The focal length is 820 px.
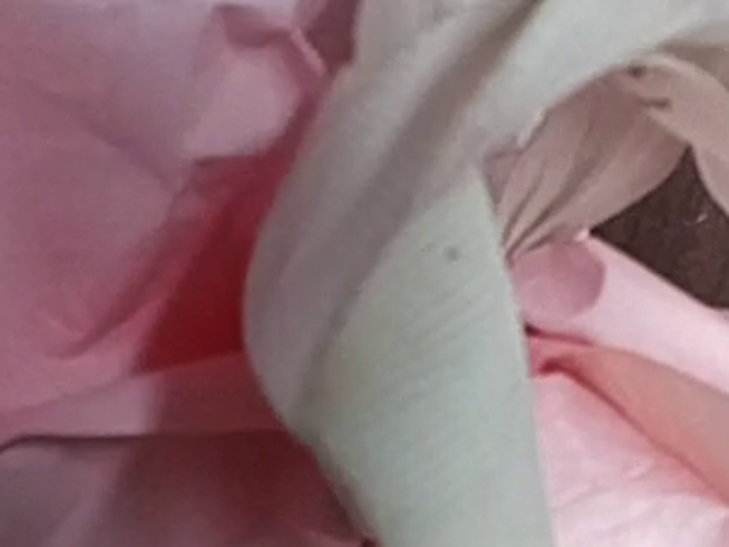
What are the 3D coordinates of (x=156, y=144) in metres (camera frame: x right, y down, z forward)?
(-0.017, -0.011, 0.066)

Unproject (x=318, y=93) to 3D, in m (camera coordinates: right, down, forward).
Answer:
(-0.004, -0.016, 0.069)

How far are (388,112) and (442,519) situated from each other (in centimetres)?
3.3

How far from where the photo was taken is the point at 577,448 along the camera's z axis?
0.084 metres

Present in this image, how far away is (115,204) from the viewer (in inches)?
2.66

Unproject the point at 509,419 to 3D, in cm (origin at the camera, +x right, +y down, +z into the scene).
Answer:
(1.2, 1.2, 6.4)

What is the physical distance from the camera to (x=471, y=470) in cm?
6.4

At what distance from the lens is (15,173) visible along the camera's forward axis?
63mm

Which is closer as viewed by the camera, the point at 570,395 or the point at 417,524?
the point at 417,524

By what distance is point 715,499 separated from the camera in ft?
0.258

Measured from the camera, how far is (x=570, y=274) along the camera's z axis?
9.0cm

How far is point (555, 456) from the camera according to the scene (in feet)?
0.274

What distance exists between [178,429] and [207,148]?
25 mm

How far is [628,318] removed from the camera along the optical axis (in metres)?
0.085

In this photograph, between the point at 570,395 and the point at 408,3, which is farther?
the point at 570,395

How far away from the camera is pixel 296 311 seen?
0.219 ft

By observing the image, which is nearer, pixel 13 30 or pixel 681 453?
pixel 13 30

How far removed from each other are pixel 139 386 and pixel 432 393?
27mm

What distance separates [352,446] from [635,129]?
45 millimetres

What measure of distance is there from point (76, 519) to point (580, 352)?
5.5 cm
